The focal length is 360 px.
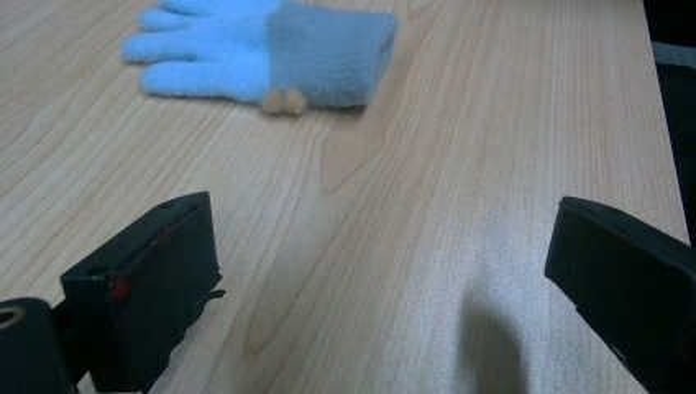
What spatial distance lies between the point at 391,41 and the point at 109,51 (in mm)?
141

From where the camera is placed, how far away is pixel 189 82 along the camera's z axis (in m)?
0.155

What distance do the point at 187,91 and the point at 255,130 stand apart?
0.122 feet

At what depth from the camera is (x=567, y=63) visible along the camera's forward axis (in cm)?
18.1

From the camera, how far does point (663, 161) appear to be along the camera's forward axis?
0.144m

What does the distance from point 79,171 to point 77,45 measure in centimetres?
8.9

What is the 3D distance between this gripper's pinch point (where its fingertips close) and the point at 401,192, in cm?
2.3

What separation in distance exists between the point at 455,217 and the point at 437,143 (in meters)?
0.036

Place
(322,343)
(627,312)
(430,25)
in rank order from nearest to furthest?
1. (627,312)
2. (322,343)
3. (430,25)

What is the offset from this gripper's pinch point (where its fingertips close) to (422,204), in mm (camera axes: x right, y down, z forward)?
(18, -5, 16)

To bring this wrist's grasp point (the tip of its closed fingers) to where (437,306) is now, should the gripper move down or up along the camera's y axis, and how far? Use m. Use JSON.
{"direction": "down", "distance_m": 0.026}

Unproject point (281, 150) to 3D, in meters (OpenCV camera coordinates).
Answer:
(-0.027, -0.019, 0.143)

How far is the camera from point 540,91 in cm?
16.8

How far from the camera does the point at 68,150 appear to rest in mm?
141

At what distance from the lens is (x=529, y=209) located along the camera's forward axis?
0.130 metres

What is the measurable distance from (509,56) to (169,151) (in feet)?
0.553

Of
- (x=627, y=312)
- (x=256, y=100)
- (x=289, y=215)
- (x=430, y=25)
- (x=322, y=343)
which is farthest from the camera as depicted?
(x=430, y=25)

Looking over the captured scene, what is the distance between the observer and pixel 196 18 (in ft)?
0.576

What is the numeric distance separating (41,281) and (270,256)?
71 millimetres

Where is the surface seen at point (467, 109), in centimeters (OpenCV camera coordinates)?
(5.3, -4.0, 15.9)

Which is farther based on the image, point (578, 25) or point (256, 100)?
point (578, 25)

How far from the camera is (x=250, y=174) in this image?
0.136m

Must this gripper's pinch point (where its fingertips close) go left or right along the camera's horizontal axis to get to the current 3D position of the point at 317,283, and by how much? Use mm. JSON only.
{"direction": "left", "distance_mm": 19}

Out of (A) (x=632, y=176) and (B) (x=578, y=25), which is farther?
(B) (x=578, y=25)

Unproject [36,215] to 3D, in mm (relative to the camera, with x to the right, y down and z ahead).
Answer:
(-109, 6, 123)

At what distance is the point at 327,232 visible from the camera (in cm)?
12.3

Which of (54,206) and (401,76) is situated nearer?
(54,206)
